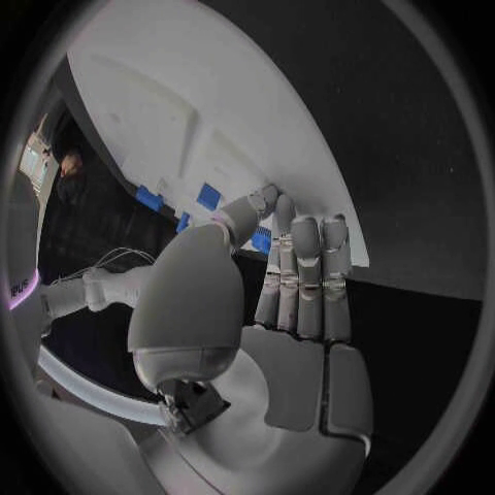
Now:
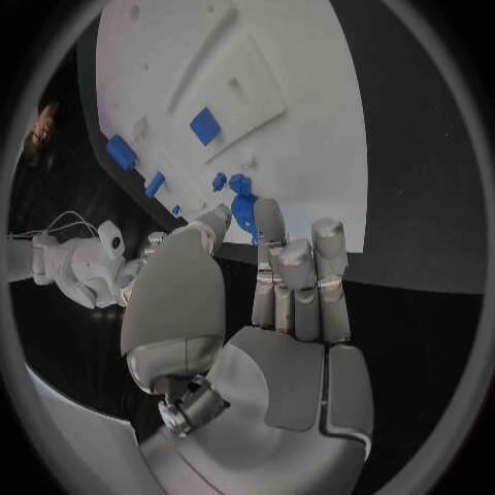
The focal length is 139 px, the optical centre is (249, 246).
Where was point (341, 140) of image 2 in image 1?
[321, 192]
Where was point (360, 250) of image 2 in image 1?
[364, 264]
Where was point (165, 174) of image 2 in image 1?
[190, 214]
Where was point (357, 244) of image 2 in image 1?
[361, 260]
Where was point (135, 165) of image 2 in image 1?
[164, 203]
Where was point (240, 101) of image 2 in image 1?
[228, 179]
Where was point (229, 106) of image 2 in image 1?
[221, 182]
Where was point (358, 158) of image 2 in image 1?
[340, 203]
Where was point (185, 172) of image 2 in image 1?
[205, 212]
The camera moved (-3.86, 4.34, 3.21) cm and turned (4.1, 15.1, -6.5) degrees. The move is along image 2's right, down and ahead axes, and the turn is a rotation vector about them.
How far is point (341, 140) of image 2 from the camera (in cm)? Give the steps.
Match in image 1: (321, 192)
Lens distortion: too large to triangulate
Estimated depth ≈ 8.0 cm
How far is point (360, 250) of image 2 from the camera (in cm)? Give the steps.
Match in image 1: (364, 264)
Lens distortion: too large to triangulate
Estimated depth ≈ 15.2 cm
